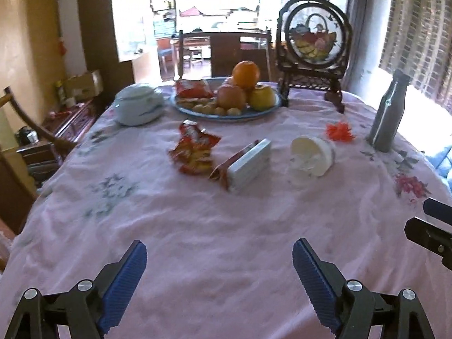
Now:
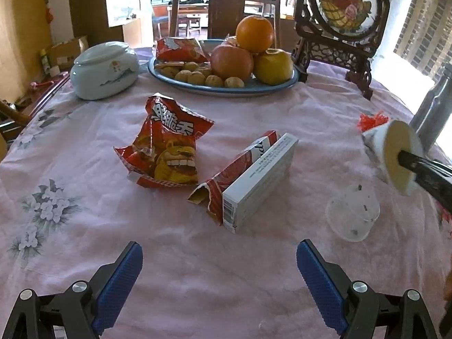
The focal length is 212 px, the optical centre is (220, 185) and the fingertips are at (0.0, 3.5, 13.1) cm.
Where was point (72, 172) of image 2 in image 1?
[130, 168]
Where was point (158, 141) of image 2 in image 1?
[190, 147]
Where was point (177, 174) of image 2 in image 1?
[201, 165]
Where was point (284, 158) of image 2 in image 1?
[262, 152]
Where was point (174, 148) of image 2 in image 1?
[199, 152]
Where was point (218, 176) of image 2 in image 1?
[225, 162]
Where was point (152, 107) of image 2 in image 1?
[184, 129]
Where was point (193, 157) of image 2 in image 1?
[210, 156]
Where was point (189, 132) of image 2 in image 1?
[207, 143]
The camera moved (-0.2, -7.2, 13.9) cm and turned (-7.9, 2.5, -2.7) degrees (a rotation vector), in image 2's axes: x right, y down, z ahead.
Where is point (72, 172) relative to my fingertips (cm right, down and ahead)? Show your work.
In image 1: (130, 168)
Lens distortion: too large to triangulate
Depth ≈ 20.7 cm
Right of the camera ≈ -17.5 cm
Down from the camera ≈ -1.5 cm
Offset = (right, down, depth) - fingertips = (-17.5, -1.5, 20.7) - (0.0, 3.5, 13.1) = (-17.5, -5.0, 7.6) cm
Between the fingers? no
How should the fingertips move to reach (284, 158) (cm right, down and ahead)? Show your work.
In image 1: (262, 152)
Lens distortion: small
Without the rotation = (262, 152) rotated by (7.9, -2.5, 2.7) degrees = (256, 123)
Parallax in y = 123 - 158 = -35 px
Pixels from centre = 123 - 185 = -62 px
Depth = (focal length * move down - pixels from centre * move ahead) / parallax = (212 * (-7.2) - (-62) * 13.9) / (-35) = (-1526.4 - (-861.8)) / (-35) = -664.6 / (-35) = 19.0 cm
Right of the camera ≈ 6.0 cm
Down from the camera ≈ -2.5 cm
Offset = (right, down, depth) - fingertips = (6.0, -2.5, 19.0) - (0.0, 3.5, 13.1) = (6.0, -6.0, 5.9) cm
Between the fingers? no
